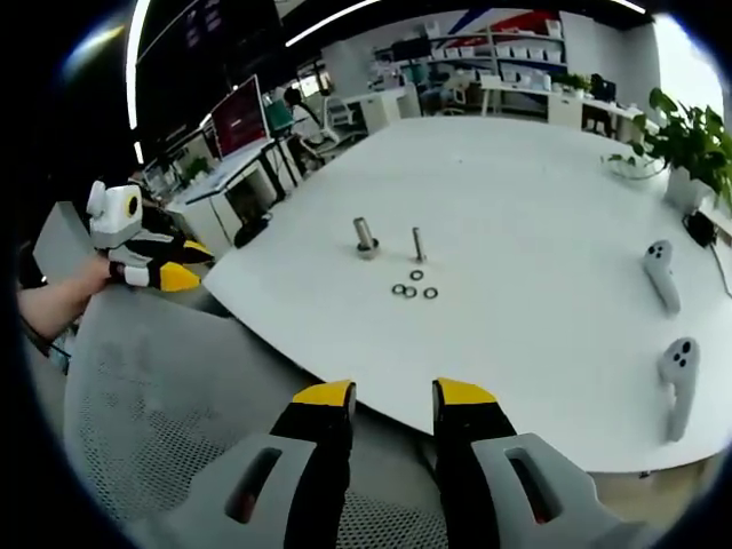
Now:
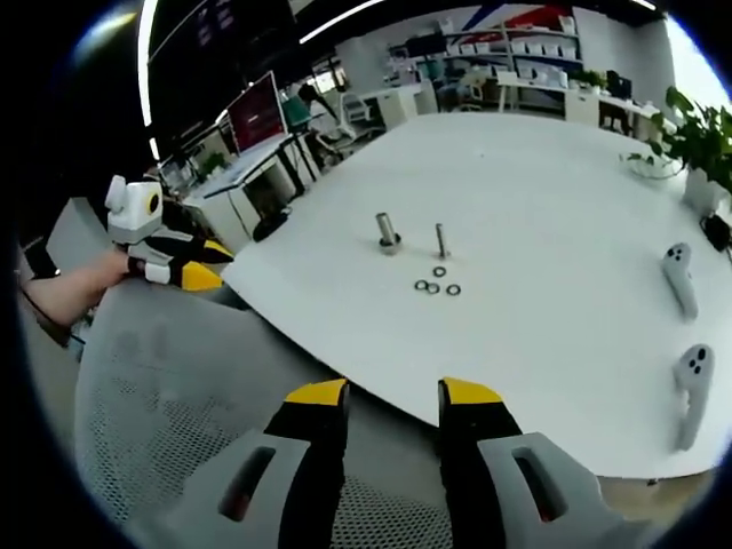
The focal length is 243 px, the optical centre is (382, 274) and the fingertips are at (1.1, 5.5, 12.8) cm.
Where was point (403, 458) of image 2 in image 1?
[381, 462]
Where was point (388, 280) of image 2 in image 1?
[366, 286]
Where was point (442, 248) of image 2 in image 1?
[418, 252]
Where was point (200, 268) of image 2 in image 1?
[179, 268]
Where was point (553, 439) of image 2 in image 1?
[546, 440]
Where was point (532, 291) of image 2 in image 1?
[511, 293]
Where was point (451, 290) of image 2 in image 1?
[428, 293]
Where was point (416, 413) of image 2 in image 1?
[398, 418]
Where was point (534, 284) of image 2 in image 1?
[513, 286]
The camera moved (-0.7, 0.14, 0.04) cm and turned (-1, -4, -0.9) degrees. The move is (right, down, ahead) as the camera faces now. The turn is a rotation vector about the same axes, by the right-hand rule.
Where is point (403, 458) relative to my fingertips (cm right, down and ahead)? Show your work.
Same point in image 1: (381, 462)
Lens distortion: too large to triangulate
Depth ~ 19.0 cm
Right of the camera ~ 2.0 cm
Down from the camera ~ 18.2 cm
From the fingertips = (right, down, depth) - fingertips = (2.0, 18.2, 19.0) - (1.1, 5.5, 12.8) = (0.9, 12.7, 6.2) cm
Between the fingers? no
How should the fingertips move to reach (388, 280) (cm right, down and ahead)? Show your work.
Same point in image 1: (366, 286)
Lens distortion: small
With the camera's turn undone = (366, 286) rotated by (1, 4, 0.9) degrees = (383, 282)
Shift in x = 383 - 388 = -5 px, too small to triangulate
Depth ~ 35.3 cm
Right of the camera = (x - centre x) * depth / focal length = (388 - 382) * 35.3 / 243 = 0.9 cm
Down from the camera = (y - centre y) * depth / focal length = (280 - 274) * 35.3 / 243 = 0.9 cm
From the fingertips = (right, down, depth) - fingertips = (0.9, 0.9, 35.3) - (1.1, 5.5, 12.8) = (-0.2, -4.6, 22.5) cm
Between the fingers? no
